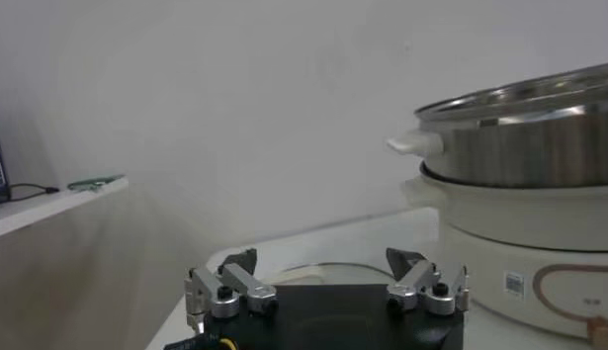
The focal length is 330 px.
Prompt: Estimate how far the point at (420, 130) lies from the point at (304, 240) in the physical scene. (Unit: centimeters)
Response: 36.7 cm.

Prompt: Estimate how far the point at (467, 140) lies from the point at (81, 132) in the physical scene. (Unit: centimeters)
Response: 75.4 cm.

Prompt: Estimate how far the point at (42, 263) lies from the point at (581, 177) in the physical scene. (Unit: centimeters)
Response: 101.7 cm.

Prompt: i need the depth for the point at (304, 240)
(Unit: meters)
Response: 0.660 m.

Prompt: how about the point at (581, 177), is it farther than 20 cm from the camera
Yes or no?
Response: Yes.

